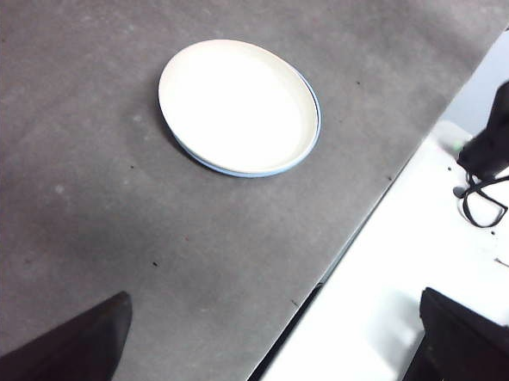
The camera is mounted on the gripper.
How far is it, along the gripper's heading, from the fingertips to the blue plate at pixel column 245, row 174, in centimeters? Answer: 35.3 centimeters.
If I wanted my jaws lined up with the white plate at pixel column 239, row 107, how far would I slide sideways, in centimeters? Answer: 5.2 centimeters to the left.
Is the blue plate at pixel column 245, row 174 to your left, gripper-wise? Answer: Yes.
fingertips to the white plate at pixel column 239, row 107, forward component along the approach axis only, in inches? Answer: 16.9 inches.
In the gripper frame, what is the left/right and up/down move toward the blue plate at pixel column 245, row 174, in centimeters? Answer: 4.0 centimeters to the left, 5.8 centimeters down.
